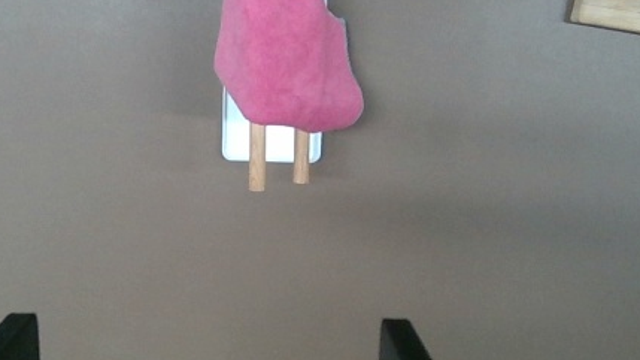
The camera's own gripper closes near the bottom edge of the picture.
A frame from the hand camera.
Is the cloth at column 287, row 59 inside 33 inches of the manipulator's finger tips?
yes
